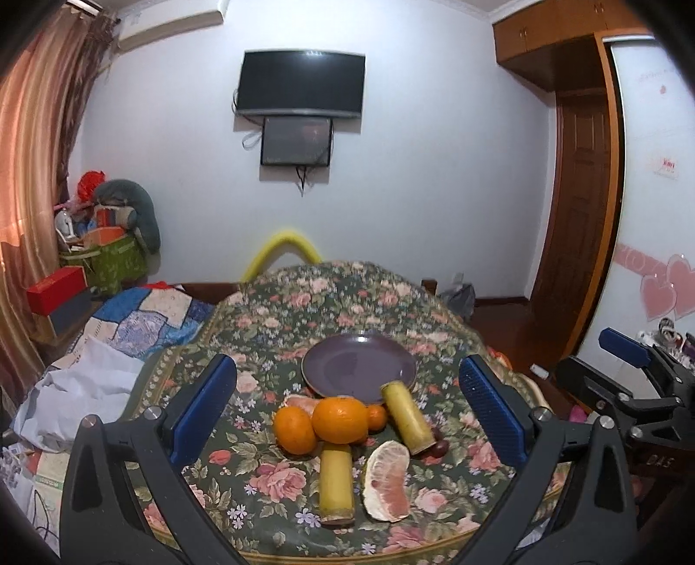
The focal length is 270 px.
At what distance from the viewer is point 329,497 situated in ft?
0.64

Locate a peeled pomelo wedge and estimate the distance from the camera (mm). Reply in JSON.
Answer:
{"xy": [387, 480], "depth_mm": 225}

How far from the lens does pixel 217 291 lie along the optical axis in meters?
0.99

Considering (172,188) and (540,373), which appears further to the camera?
(172,188)

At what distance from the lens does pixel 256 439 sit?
0.909 ft

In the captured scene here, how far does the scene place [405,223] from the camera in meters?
1.70

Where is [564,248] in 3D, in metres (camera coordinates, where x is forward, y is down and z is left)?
(1.633, -0.256, -1.759)

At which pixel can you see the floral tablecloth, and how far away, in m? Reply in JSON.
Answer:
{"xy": [277, 322], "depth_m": 0.641}

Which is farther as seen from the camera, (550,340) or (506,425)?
(550,340)

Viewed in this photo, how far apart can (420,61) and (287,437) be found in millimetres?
2003

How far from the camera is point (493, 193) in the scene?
1723 mm

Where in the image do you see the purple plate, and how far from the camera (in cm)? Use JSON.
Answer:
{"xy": [358, 367], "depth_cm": 45.0}

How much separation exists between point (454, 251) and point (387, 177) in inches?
29.08

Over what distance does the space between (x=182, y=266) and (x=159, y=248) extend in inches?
8.14

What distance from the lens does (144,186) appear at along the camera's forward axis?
1272mm

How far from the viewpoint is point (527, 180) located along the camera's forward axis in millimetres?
1730

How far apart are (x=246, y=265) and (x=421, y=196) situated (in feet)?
3.97

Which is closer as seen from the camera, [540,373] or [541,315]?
[540,373]

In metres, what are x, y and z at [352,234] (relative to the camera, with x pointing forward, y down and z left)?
(1.665, -0.288, -0.027)

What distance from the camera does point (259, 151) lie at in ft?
4.51

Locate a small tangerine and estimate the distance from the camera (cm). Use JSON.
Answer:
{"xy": [376, 417], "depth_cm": 32.0}
